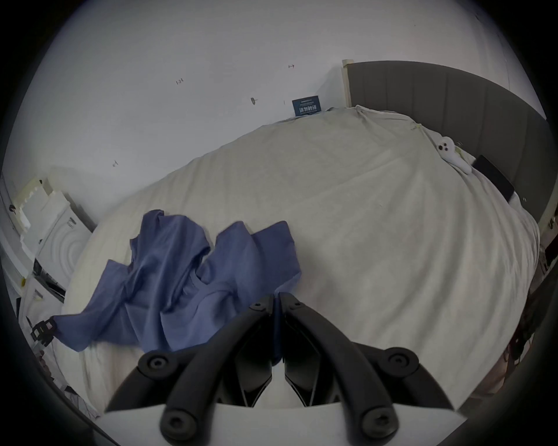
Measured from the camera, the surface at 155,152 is 30 in away.
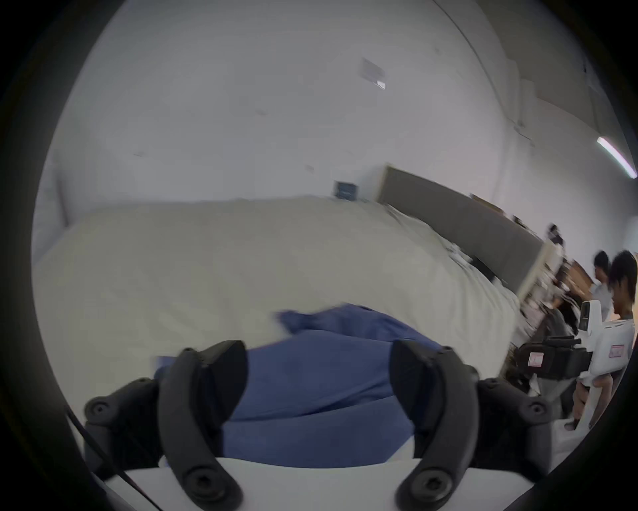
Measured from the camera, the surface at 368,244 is 27 in away.
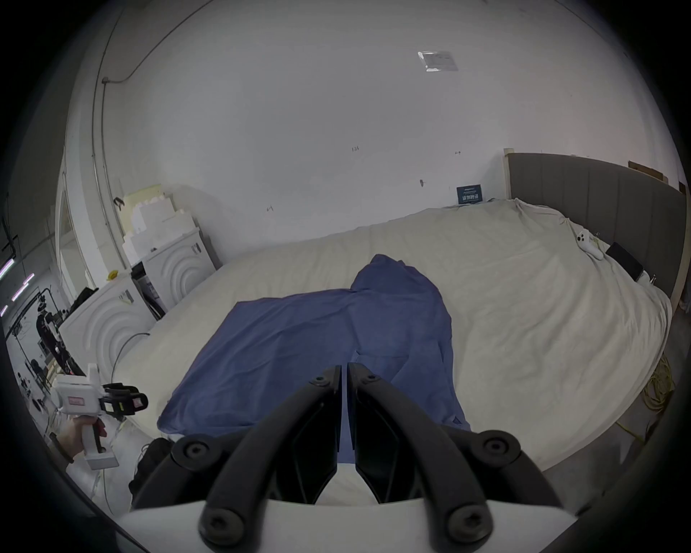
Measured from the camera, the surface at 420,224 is 37 in away.
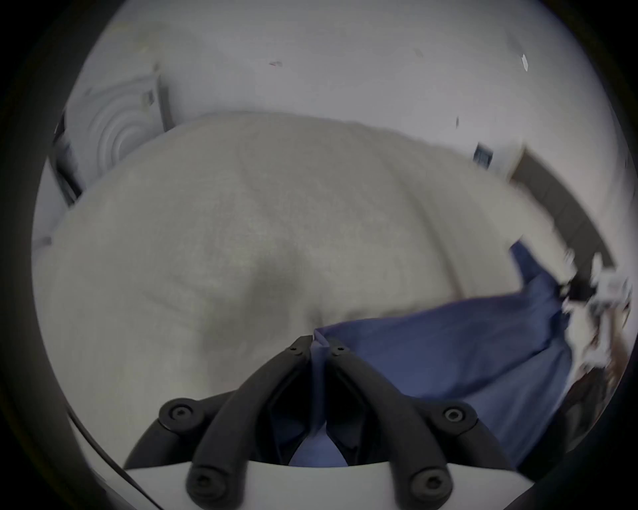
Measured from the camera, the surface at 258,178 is 11 in away.
